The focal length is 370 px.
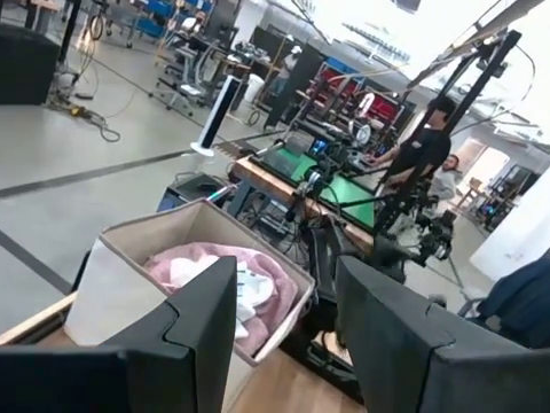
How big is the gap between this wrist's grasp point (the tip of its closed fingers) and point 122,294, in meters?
0.490

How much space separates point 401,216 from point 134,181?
2.174m

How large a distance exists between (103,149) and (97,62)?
2.478 meters

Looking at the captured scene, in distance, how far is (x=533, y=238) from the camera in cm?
449.0

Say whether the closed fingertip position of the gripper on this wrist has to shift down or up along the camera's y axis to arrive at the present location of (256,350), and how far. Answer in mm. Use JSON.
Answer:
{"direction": "down", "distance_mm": 183}

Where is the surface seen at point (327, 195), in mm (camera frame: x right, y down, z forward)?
(291, -61, 2115)

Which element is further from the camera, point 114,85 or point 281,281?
point 114,85

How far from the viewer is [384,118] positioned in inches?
182.38

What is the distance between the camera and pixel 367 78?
458.0 centimetres

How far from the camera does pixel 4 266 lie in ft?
5.739

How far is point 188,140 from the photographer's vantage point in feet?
15.384

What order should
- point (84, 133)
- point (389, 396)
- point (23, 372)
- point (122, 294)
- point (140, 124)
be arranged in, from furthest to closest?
point (140, 124) > point (84, 133) > point (122, 294) > point (389, 396) > point (23, 372)

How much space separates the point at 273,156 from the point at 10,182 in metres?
1.711

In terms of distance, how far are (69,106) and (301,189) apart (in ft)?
9.625

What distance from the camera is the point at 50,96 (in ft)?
11.879

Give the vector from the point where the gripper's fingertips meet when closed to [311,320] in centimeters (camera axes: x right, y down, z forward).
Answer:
(7.1, 22.2, 68.2)

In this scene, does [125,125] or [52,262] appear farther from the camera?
[125,125]

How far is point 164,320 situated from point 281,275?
636 millimetres

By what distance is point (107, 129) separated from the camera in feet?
12.362

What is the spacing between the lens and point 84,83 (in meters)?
4.505

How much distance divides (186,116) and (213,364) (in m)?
5.514

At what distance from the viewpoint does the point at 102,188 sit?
279.1cm

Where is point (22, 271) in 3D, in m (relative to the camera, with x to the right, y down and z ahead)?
(-1.264, 0.323, 1.778)

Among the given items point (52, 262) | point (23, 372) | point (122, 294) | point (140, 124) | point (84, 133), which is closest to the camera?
point (23, 372)

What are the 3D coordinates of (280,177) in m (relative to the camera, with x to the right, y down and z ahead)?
(0.025, -0.159, 2.024)

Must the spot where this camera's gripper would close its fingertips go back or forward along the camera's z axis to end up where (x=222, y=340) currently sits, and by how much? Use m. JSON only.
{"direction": "back", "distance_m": 0.029}

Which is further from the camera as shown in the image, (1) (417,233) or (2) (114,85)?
(2) (114,85)
